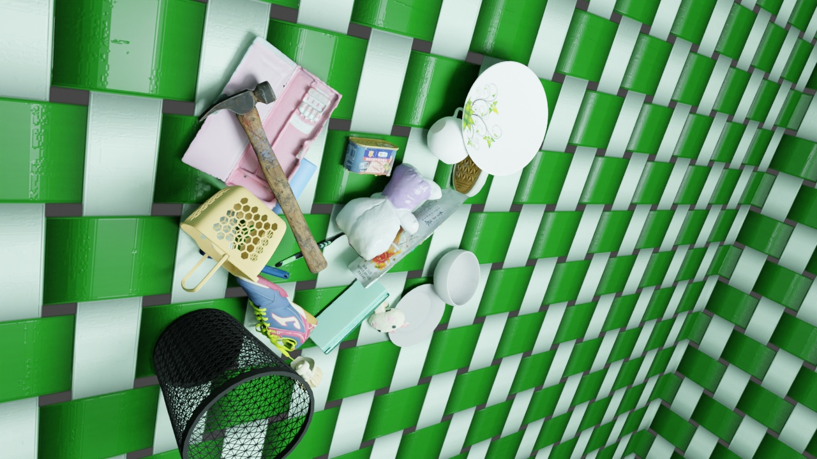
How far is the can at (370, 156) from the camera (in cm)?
111.1
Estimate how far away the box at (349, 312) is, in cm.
125.3
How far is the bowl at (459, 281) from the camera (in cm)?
139.6
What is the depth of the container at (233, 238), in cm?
90.8
